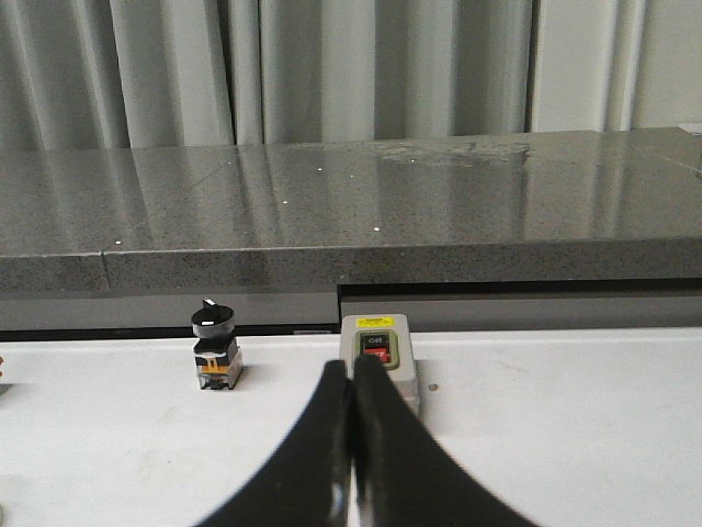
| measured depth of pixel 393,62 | 1.07 meters. |
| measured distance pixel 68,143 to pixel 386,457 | 1.24 meters. |
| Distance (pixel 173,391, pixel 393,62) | 0.82 meters. |
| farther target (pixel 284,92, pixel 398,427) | Pixel 284,92. |
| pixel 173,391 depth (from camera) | 0.47 meters. |
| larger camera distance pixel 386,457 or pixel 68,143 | Pixel 68,143. |
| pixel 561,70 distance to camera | 1.04 meters. |
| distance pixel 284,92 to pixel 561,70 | 0.53 meters. |
